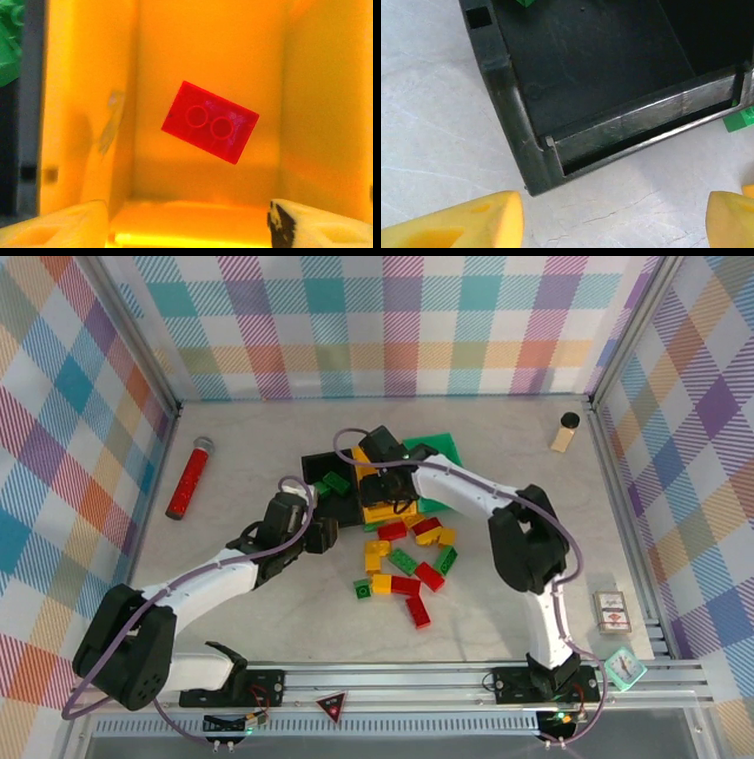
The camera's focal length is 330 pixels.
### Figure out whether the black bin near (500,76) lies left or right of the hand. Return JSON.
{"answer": "left"}

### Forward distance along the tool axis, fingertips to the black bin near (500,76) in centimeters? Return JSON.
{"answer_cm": 2.3}

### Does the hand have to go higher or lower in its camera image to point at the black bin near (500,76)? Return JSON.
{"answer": "up"}

